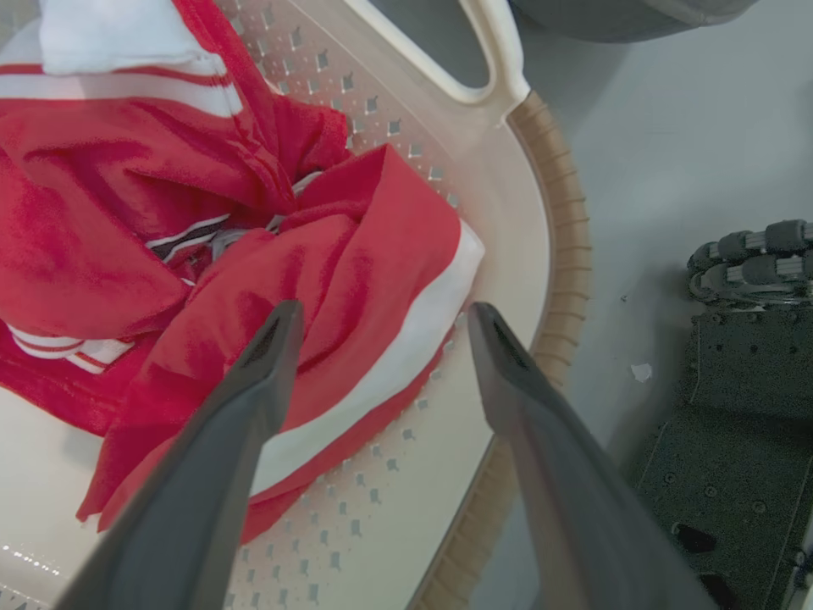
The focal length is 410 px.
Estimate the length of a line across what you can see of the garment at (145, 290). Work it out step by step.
Actual span: about 19.4 cm
Edges: (39, 406), (316, 107)
Span in the image = sqrt((316 - 39)^2 + (406 - 107)^2) = 408 px
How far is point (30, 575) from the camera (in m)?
0.202
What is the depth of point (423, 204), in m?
0.143
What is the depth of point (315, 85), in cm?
17.2
